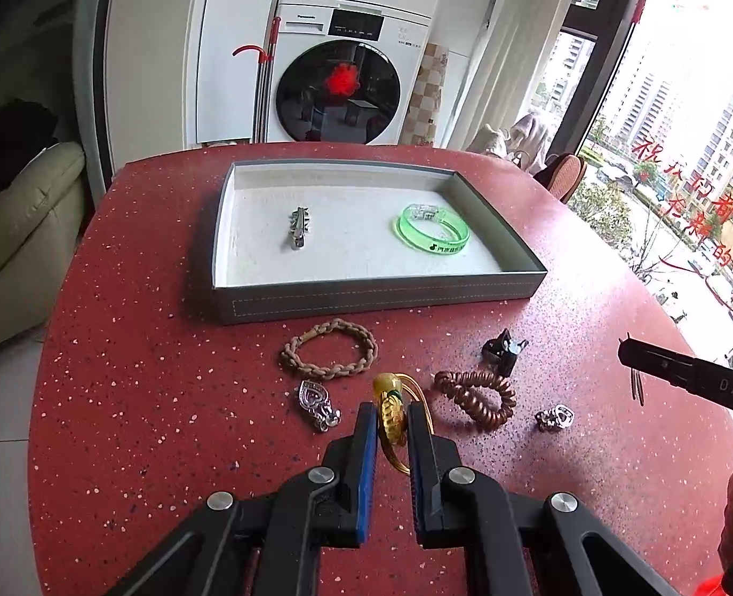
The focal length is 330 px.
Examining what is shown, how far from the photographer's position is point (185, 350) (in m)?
0.20

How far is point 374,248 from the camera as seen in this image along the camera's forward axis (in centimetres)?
30.7

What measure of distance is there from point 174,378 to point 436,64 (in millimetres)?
1521

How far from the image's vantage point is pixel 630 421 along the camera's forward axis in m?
0.22

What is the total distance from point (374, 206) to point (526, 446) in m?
0.29

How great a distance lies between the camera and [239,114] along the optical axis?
107.8 cm

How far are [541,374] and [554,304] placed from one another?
0.10 meters

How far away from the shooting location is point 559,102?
1.03 metres

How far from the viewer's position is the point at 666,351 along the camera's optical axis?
0.14m

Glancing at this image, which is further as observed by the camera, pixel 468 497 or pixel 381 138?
pixel 381 138

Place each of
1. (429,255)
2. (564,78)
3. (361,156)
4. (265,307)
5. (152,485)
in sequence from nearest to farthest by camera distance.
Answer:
(152,485)
(265,307)
(429,255)
(361,156)
(564,78)

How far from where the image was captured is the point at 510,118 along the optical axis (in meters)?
1.06

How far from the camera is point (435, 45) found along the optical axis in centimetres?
109.2

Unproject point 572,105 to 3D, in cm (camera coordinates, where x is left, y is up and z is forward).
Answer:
(-77.4, 77.9, 93.7)

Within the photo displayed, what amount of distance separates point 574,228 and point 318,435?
52.4 cm

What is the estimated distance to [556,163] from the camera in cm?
81.9

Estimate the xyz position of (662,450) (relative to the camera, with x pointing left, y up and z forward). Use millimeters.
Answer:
(-284, -141, 194)

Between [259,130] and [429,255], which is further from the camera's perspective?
[259,130]

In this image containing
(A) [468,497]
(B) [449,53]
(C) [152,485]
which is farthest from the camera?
(B) [449,53]

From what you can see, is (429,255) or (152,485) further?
(429,255)

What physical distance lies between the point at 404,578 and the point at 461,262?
10.86 inches

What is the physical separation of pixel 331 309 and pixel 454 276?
0.10 metres

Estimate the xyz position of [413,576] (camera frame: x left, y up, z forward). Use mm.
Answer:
(-22, -145, 126)
